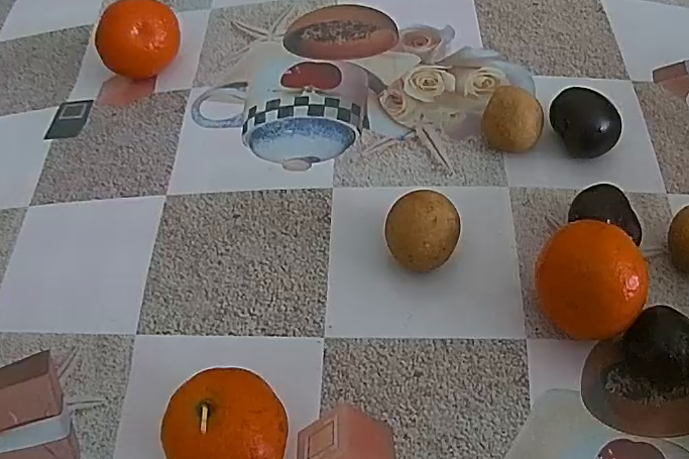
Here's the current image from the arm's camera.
In a copy of this image mirrored top-to-bottom, is the brown fruit at (423,222) to the left or right of the dark fruit at (585,117)?
a: right
b: left
b: left
Which way should the orange at (591,276) be pushed to move it toward the nearest side edge of the photo, left or right?
a: right
b: left
a: right
Turning the image 90 degrees counterclockwise, in which half would the orange at (591,276) land, bottom or top?
a: bottom
b: top
b: top
If the brown fruit at (423,222) were turned to face toward the dark fruit at (585,117), which way would it face in the image, left or right?
a: right
b: left
a: right
